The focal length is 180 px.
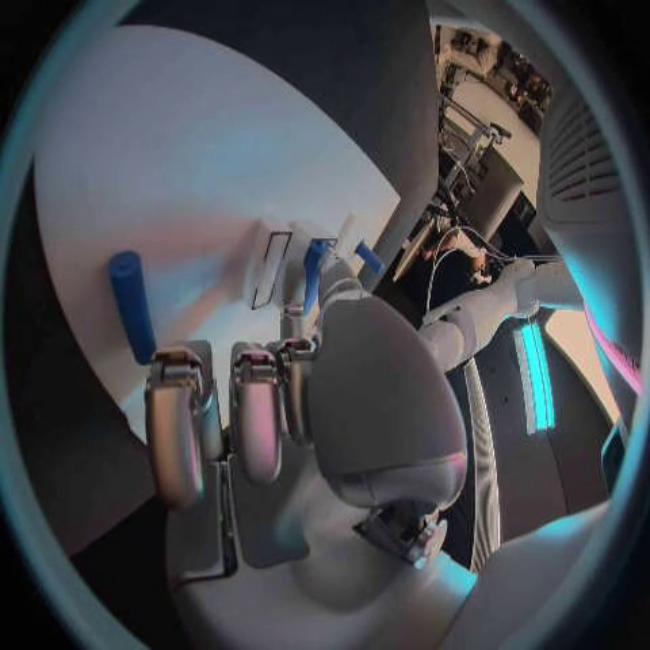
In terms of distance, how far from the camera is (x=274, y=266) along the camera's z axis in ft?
0.416

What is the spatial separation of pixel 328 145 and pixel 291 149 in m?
0.033

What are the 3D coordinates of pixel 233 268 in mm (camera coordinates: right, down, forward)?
(-58, -30, 112)

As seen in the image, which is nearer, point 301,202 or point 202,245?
point 202,245

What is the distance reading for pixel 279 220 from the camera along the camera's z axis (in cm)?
11.8

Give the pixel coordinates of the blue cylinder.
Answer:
[130, 305]

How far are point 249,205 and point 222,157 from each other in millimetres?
30

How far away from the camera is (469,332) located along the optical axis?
1.006 ft

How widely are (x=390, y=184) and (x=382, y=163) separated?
5.8 centimetres

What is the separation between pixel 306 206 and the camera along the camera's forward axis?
0.129 meters

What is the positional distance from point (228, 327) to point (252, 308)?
2.7cm

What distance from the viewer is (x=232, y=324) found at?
0.144 metres

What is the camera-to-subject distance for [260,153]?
0.076m

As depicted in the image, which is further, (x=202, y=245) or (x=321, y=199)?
(x=321, y=199)

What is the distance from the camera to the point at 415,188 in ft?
1.030

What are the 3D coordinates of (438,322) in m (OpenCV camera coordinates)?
(0.236, -0.003, 0.322)

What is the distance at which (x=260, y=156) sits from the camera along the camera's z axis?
0.254 feet
